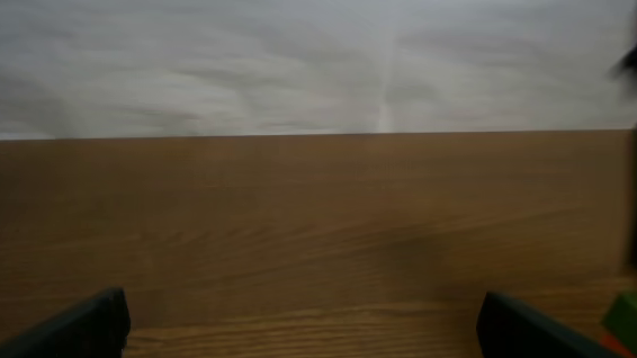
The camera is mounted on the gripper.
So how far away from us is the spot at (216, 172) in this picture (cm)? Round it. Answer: 52
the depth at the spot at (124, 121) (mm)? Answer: 584
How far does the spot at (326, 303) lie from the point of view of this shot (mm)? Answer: 325
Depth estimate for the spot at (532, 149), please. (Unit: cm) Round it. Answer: 68
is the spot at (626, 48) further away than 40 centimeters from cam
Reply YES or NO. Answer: YES
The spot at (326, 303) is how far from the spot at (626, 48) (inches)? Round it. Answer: 30
